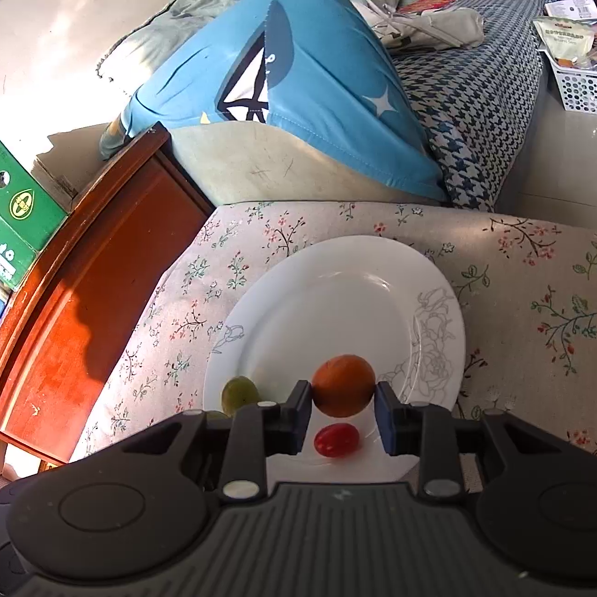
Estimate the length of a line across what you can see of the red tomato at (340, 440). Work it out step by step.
Physical size ≈ 2.7 cm
Edge pixels: (313, 440), (361, 440)
Apparent size = 361 − 313 = 48 px
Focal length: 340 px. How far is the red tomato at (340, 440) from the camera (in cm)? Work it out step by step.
Distance = focal length × physical size ÷ apparent size = 340 × 2.7 ÷ 48 = 19.1 cm
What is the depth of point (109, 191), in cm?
32.7
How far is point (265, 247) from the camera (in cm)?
34.4
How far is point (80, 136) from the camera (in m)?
0.53
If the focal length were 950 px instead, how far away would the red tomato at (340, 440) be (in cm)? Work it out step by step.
Distance = focal length × physical size ÷ apparent size = 950 × 2.7 ÷ 48 = 53.4 cm
